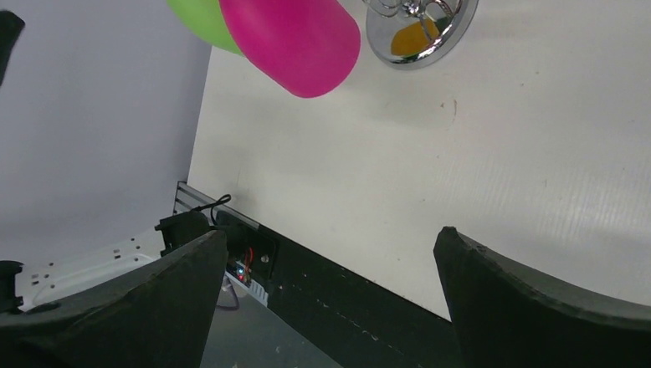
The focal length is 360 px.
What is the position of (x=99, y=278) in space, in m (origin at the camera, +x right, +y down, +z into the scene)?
(-0.332, 0.139, 0.531)

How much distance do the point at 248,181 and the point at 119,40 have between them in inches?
15.57

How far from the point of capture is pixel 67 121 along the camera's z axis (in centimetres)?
71.5

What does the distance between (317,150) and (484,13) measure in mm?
285

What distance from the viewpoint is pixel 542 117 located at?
1.131 ft

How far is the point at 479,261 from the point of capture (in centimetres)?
10.4

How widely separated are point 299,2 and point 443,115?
0.239 m

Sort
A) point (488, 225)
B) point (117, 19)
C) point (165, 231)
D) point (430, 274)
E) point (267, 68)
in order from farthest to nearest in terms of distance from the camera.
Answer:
point (117, 19) → point (165, 231) → point (430, 274) → point (488, 225) → point (267, 68)

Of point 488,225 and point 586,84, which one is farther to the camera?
point 488,225

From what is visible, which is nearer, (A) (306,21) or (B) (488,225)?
(A) (306,21)

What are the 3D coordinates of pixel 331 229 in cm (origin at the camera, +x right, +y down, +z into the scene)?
(0.9, 6.7, 52.7)

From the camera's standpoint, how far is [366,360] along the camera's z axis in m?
0.465

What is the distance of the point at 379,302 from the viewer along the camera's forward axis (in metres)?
0.457

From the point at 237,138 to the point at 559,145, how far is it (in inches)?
22.10

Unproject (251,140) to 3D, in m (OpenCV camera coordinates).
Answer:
(-0.140, -0.083, 0.691)

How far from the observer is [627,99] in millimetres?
300

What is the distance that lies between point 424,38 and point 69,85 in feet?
2.191

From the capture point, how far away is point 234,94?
74.8 centimetres

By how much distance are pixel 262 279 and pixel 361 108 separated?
340mm

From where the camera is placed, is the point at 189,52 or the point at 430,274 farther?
the point at 189,52

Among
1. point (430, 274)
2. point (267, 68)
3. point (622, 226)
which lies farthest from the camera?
point (430, 274)

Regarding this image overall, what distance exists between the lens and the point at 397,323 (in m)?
0.437

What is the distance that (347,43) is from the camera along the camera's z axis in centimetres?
28.2
